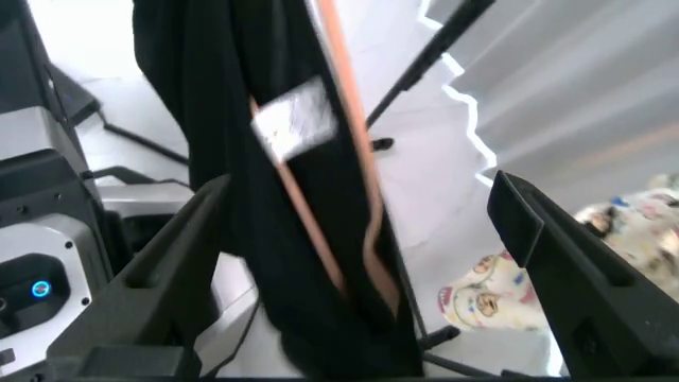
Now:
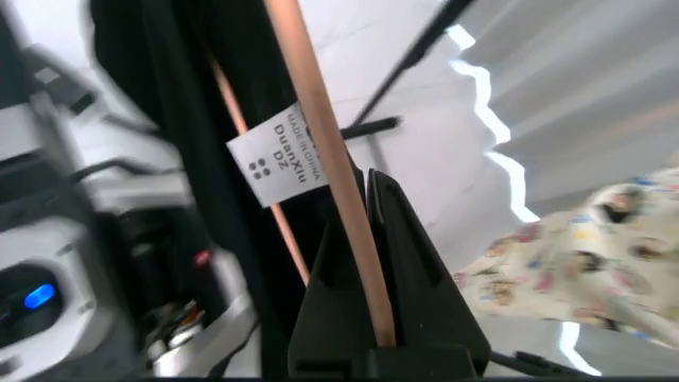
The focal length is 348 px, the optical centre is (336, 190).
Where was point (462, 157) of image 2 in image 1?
[453, 179]
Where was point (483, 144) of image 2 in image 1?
[474, 168]
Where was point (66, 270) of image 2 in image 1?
[65, 266]
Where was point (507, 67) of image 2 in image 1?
[495, 95]
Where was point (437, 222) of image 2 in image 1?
[428, 241]
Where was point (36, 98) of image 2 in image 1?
[50, 101]
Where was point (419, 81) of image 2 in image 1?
[413, 105]
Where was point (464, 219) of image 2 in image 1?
[454, 239]
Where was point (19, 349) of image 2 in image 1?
[16, 342]
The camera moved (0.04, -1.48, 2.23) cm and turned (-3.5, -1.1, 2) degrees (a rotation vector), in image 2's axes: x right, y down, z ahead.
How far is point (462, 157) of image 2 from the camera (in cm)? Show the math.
Same point in image 1: (453, 179)
Lens distortion: small
With the camera's turn undone = (453, 179) rotated by (3.5, 1.1, -2) degrees = (460, 153)
Parallax in y = 153 - 157 = -4 px, too small to triangulate
Depth ≈ 131.3 cm
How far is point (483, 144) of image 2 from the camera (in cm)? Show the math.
Same point in image 1: (474, 168)
Lens distortion: small
With the camera's turn undone = (474, 168) rotated by (3.5, 1.1, -2) degrees = (481, 141)
Parallax in y = 141 - 144 = -3 px, too small to triangulate
Depth ≈ 134.2 cm
